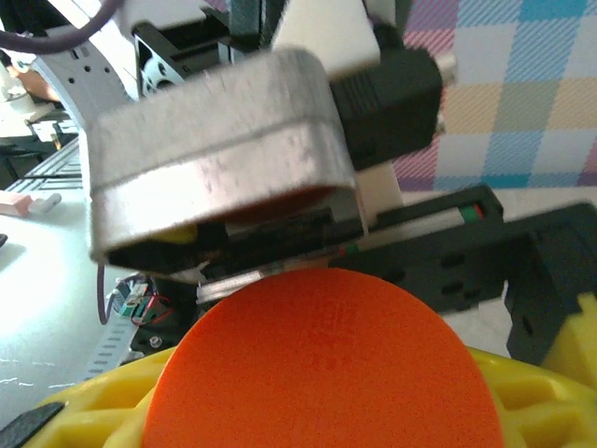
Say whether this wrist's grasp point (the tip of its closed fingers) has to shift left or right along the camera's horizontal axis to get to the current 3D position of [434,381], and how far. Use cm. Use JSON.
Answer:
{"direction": "right", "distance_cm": 1.9}

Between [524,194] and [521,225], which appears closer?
[521,225]

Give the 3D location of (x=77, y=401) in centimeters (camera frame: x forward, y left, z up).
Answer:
(6.0, 3.6, -2.9)

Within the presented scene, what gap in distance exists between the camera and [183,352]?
0.058 metres

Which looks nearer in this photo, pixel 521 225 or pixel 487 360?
pixel 487 360

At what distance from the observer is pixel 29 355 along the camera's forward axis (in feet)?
1.501

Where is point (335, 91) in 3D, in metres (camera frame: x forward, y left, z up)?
(0.057, -0.006, 0.021)

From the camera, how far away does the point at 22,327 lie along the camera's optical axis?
49.4 cm

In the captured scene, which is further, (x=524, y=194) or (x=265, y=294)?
(x=524, y=194)

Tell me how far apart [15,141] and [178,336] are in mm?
1299

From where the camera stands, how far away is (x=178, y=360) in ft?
0.188

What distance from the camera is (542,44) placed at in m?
0.553

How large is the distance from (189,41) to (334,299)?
7.63 inches

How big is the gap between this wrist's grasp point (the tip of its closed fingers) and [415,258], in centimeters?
4.0

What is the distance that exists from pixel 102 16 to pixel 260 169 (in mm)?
191

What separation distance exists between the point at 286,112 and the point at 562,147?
0.781 m

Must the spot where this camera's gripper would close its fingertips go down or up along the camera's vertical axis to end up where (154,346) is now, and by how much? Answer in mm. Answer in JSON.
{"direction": "down", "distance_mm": 110}

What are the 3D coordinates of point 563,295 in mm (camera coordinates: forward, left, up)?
(76, -56, -15)

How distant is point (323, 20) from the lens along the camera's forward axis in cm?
6.2

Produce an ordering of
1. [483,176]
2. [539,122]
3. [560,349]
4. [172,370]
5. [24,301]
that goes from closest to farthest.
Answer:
[172,370] → [560,349] → [24,301] → [539,122] → [483,176]

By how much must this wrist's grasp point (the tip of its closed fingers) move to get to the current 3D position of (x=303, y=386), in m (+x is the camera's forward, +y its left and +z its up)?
(-0.040, 0.000, 0.012)

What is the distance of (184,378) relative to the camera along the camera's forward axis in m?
0.056

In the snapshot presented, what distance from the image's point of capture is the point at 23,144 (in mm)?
1316

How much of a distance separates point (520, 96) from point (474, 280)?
2.120 feet

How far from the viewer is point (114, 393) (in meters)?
0.064

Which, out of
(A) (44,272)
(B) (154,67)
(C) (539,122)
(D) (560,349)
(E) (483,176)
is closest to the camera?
(D) (560,349)

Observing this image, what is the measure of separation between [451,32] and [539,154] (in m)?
0.286
